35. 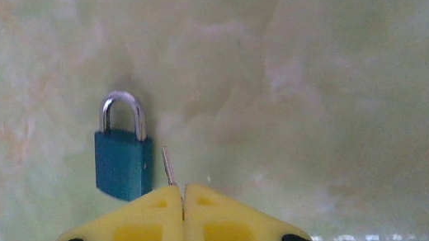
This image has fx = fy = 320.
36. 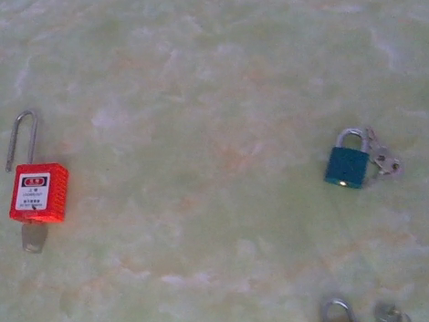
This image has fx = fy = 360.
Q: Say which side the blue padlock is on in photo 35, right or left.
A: left
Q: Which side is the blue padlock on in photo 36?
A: right
